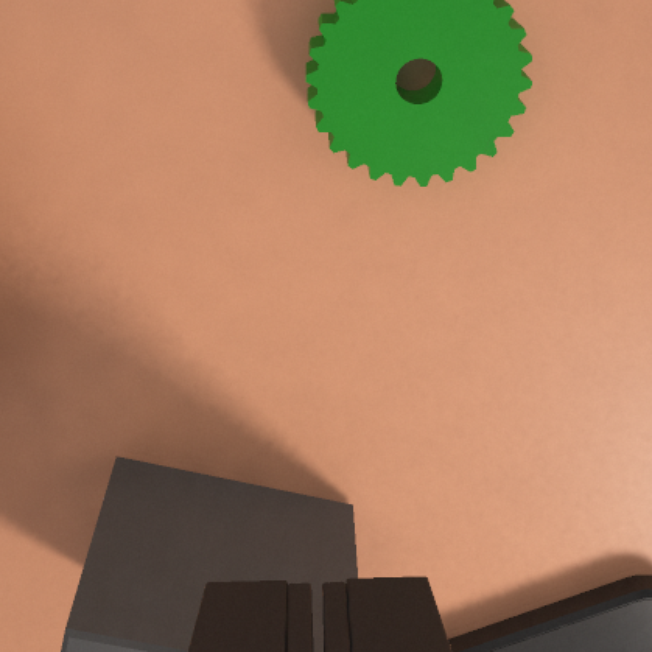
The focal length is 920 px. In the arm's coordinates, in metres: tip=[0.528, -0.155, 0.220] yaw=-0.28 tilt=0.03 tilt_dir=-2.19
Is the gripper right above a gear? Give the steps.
Gear: at (400, 35)
Going straight down, the gripper lands at: (310, 175)
Offset right in the picture ≈ 0.018 m
Offset up in the picture ≈ 0.033 m
Picture right, in the arm's axes = (cos(yaw), sin(yaw)) = (cos(-0.28), sin(-0.28)) = (0.961, -0.276)
Picture up, in the arm's axes = (-sin(yaw), cos(yaw)) = (0.276, 0.961)
Move = offset right × picture right + offset up × picture up = 0.018 × (0.961, -0.276) + 0.033 × (0.276, 0.961) = (0.026, 0.027) m
New position = tip + move = (0.528, -0.155) + (0.026, 0.027) = (0.554, -0.128) m
Length of the move = √(0.026² + 0.027²) = 0.037 m
Lined up (within 0.02 m)? 0.037 ≥ 0.02, so no
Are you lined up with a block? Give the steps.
Block: at (192, 546)
Going straight down, the gripper lands at: (310, 175)
Offset right in the picture ≈ -0.029 m
Offset up in the picture ≈ -0.080 m
Picture right, in the arm's axes = (cos(yaw), sin(yaw)) = (cos(-0.28), sin(-0.28)) = (0.961, -0.276)
Picture up, in the arm's axes = (-sin(yaw), cos(yaw)) = (0.276, 0.961)
Move = offset right × picture right + offset up × picture up = -0.029 × (0.961, -0.276) + (-0.080) × (0.276, 0.961) = (-0.050, -0.069) m
New position = tip + move = (0.528, -0.155) + (-0.050, -0.069) = (0.478, -0.224) m
Length of the move = √((-0.050)² + (-0.069)²) = 0.085 m
Lined up (within 0.02 m)? 0.085 ≥ 0.02, so no
